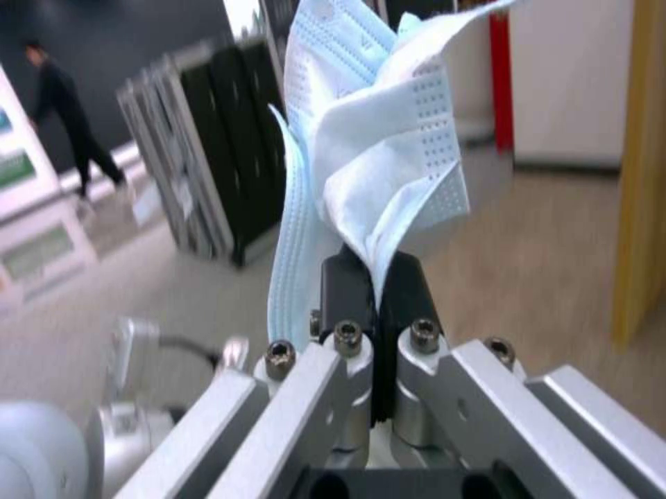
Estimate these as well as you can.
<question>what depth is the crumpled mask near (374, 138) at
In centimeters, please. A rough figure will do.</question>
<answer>about 13 cm</answer>
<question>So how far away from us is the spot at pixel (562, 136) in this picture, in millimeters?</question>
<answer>about 1193 mm</answer>
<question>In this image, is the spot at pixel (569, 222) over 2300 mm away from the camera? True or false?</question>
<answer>false</answer>
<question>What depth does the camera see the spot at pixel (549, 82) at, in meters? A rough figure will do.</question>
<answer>about 1.16 m</answer>
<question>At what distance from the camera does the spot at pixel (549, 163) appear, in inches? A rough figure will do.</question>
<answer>about 50 in</answer>
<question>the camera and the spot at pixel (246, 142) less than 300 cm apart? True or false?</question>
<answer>true</answer>
